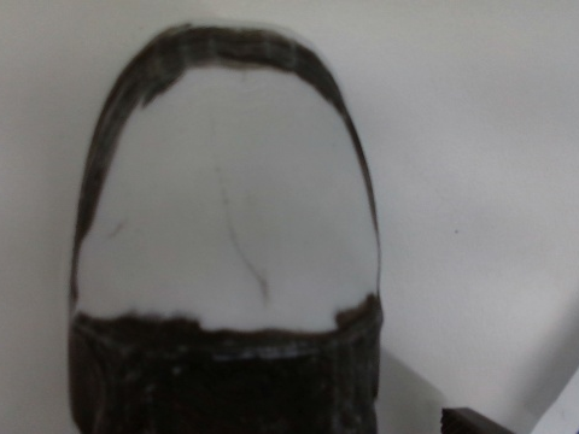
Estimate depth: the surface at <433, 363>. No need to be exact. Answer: 0.13 meters
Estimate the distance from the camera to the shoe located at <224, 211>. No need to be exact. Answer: 0.09 meters
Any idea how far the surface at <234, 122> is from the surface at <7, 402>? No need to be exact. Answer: 0.08 meters
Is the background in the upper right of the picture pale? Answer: Yes, the background there is pale.
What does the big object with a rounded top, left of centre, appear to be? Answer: the toe end of a shoe
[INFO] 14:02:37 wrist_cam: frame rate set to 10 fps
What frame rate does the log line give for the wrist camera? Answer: 10 fps
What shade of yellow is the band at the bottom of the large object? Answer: It's not yellow; it's nearly black.
